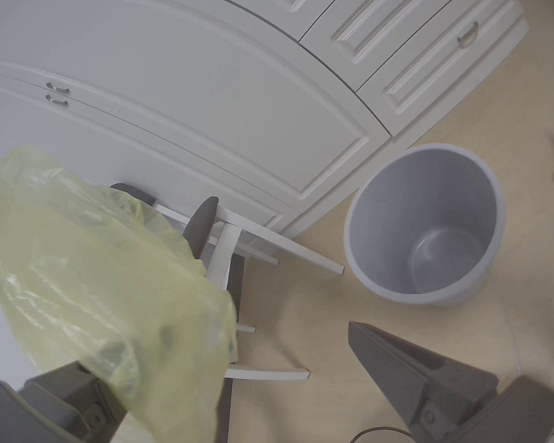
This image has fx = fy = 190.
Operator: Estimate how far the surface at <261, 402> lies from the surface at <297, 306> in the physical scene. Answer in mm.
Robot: approx. 397 millimeters
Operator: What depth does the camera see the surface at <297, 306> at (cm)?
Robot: approx. 64.3 centimeters
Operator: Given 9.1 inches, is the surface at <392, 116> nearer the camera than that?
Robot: no
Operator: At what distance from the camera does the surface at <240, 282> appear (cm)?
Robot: approx. 105.0 centimeters
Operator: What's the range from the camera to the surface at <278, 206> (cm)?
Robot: approx. 70.0 centimeters
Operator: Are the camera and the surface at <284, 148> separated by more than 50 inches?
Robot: no
